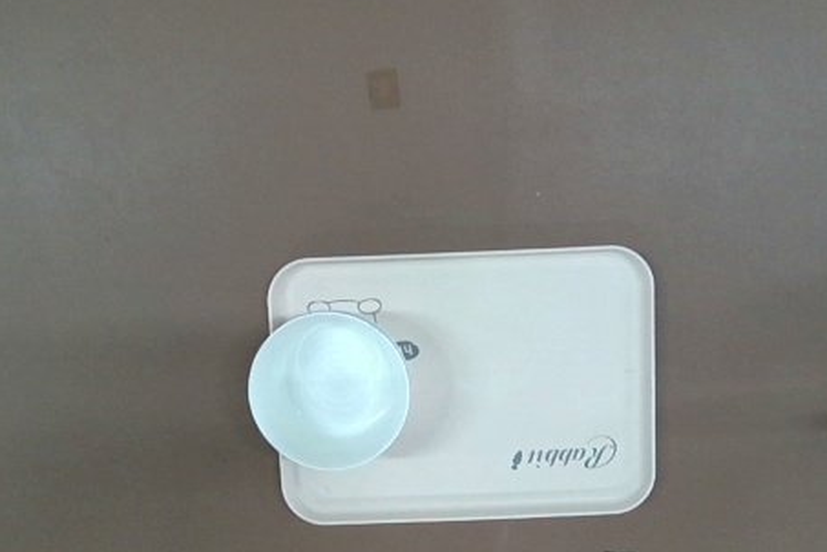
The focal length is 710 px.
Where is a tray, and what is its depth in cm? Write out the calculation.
Position in the image: (526, 346)
Edge pixels: (458, 252), (470, 519)
Apparent size = sqrt((470 - 458)**2 + (519 - 252)**2) = 267 px
True size ~ 22.1 cm
Depth = focal length * true size / apparent size = 710 * 22.1 / 267 = 58.8 cm
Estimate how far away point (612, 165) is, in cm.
55.6
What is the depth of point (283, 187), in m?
0.561
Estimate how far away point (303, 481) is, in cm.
58.7
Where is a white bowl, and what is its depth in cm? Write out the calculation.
Position in the image: (327, 382)
Edge pixels: (249, 391), (408, 391)
Apparent size = 408 - 249 = 159 px
True size ~ 11.8 cm
Depth = focal length * true size / apparent size = 710 * 11.8 / 159 = 52.7 cm
